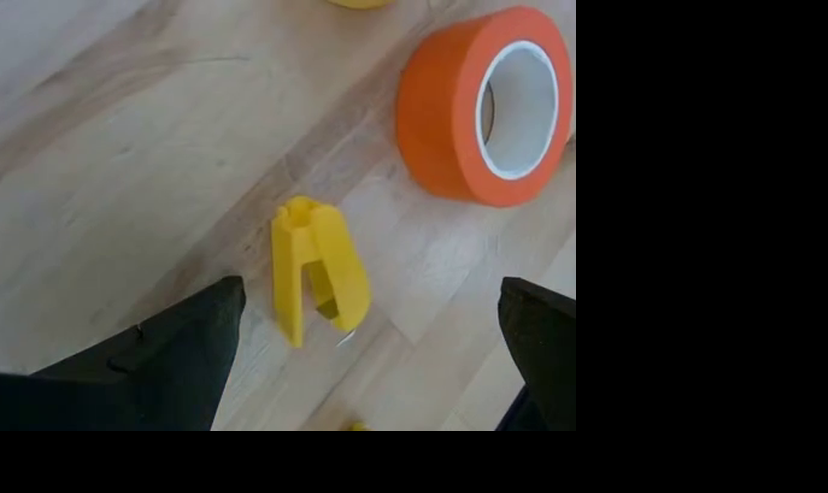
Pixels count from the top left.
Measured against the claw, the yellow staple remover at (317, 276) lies left.
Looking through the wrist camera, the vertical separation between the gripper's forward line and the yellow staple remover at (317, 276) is 0.5 centimetres up.
